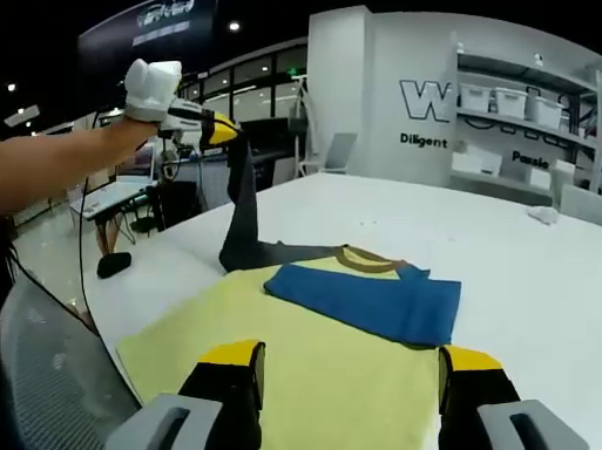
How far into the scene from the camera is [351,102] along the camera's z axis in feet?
7.810

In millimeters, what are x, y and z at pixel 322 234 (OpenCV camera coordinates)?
(48, 23, 566)

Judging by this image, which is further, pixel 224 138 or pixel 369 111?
pixel 369 111

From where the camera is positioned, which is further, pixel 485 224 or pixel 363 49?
pixel 363 49

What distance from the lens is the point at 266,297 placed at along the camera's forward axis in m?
0.361

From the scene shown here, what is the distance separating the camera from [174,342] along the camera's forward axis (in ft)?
0.893

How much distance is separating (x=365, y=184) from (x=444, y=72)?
211.1 centimetres

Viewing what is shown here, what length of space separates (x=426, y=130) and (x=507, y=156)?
94.5 cm

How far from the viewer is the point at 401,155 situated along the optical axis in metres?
2.529

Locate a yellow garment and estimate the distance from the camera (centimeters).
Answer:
(304, 373), 23.2 centimeters

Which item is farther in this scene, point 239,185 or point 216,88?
point 216,88

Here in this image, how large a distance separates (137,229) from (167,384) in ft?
10.804

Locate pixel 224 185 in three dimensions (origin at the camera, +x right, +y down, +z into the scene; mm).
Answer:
(-748, -380, 2318)

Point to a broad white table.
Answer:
(562,292)

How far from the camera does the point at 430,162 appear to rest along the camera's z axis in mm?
2375

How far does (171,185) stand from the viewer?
2504 mm

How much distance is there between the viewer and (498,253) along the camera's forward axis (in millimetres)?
420

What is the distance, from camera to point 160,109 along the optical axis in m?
0.248

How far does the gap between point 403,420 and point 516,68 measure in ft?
8.441
